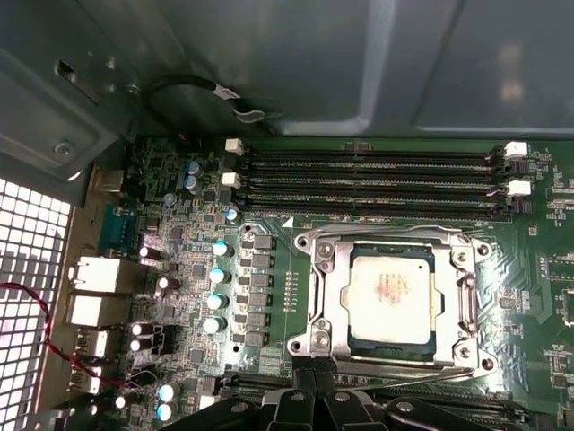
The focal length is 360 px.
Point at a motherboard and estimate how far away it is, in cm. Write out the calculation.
Location: (386, 262)
Edge pixels: (335, 138), (336, 381)
Size in pixels = √((336 - 335)² + (381 - 138)²) = 243 px
Physical size ≈ 13.2 cm
Distance from the camera = focal length · physical size / size in pixels = 360 · 13.2 / 243 = 19.6 cm
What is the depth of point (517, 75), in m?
0.147
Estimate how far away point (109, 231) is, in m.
0.205
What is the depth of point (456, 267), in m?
0.179
